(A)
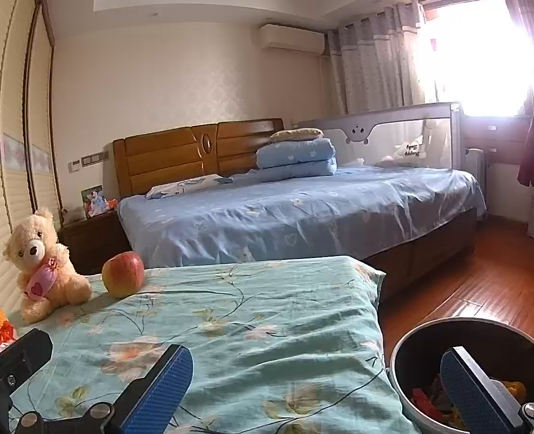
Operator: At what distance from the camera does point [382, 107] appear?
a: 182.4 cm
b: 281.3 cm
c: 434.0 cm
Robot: b
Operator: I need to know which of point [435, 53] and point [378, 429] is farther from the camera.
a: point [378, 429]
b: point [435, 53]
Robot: b
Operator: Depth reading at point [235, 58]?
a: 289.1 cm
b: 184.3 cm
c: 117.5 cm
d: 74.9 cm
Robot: a
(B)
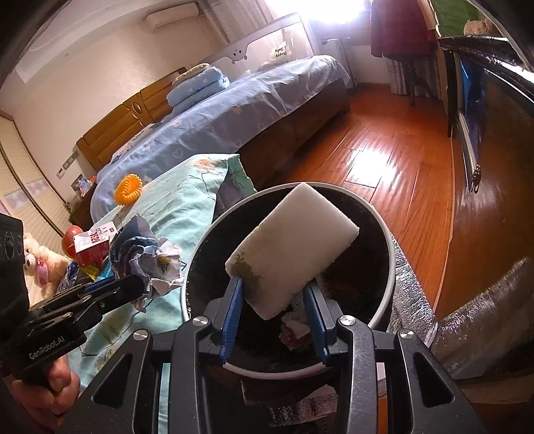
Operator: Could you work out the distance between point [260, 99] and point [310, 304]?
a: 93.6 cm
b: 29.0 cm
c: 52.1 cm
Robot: a
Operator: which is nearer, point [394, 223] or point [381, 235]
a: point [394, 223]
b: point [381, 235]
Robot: b
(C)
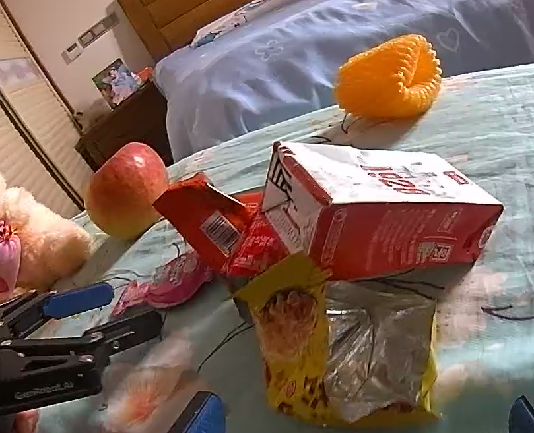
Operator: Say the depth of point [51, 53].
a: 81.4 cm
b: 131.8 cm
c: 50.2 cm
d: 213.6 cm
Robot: d
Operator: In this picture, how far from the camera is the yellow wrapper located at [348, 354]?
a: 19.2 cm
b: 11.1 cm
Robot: b
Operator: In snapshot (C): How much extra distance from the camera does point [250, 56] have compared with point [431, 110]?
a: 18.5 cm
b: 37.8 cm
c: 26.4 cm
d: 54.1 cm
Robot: c
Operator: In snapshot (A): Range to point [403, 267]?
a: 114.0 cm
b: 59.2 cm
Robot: a
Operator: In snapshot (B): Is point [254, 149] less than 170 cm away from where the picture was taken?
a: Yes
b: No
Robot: a
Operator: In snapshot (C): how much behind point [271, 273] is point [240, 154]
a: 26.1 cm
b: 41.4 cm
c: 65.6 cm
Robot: a
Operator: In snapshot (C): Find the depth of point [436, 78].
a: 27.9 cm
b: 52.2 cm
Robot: a
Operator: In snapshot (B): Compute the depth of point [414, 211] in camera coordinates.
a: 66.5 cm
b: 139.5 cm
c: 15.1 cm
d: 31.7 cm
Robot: a
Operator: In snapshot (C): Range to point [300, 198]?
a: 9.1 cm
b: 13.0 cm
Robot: b
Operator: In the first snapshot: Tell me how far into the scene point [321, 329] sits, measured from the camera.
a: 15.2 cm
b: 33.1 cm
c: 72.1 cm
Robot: b
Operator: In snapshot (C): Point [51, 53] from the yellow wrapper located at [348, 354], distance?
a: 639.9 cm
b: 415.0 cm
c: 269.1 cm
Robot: c
